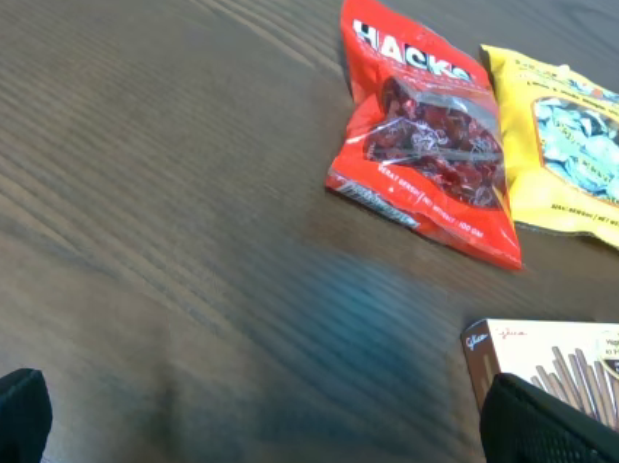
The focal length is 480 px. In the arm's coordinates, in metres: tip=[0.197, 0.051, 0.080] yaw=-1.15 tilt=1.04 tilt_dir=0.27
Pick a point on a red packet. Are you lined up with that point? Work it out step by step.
Red packet: pixel (420, 163)
Where the gripper would land if lowered vertically: (197, 452)
Offset right in the picture ≈ 0.093 m
Offset up in the picture ≈ 0.126 m
Picture right, in the arm's axes = (cos(yaw), sin(yaw)) = (cos(-1.15), sin(-1.15)) = (0.408, -0.913)
Picture up, in the arm's axes = (-sin(yaw), cos(yaw)) = (0.913, 0.408)
Move = offset right × picture right + offset up × picture up = 0.093 × (0.408, -0.913) + 0.126 × (0.913, 0.408) = (0.153, -0.034) m
New position = tip + move = (0.197, 0.051) + (0.153, -0.034) = (0.350, 0.017) m
Distance to move = √(0.153² + (-0.034)²) = 0.157 m
Lined up (within 0.02 m)? 0.157 ≥ 0.02, so no
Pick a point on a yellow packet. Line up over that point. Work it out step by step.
Yellow packet: pixel (574, 163)
Where the gripper would land if lowered vertically: (197, 452)
Offset right in the picture ≈ 0.200 m
Offset up in the picture ≈ 0.154 m
Picture right, in the arm's axes = (cos(yaw), sin(yaw)) = (cos(-1.15), sin(-1.15)) = (0.408, -0.913)
Picture up, in the arm's axes = (-sin(yaw), cos(yaw)) = (0.913, 0.408)
Move = offset right × picture right + offset up × picture up = 0.200 × (0.408, -0.913) + 0.154 × (0.913, 0.408) = (0.222, -0.120) m
New position = tip + move = (0.197, 0.051) + (0.222, -0.120) = (0.419, -0.069) m
Distance to move = √(0.222² + (-0.120)²) = 0.252 m
Lined up before the move (within 0.02 m)? 0.252 ≥ 0.02, so no
